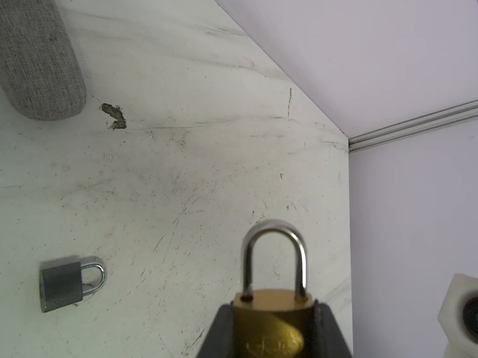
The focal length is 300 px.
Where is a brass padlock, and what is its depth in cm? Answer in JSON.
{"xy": [272, 313], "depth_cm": 8.4}
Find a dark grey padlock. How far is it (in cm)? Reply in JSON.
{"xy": [60, 280], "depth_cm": 25.0}
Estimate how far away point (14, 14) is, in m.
0.245
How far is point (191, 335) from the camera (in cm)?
34.6
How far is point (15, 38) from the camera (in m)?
0.242
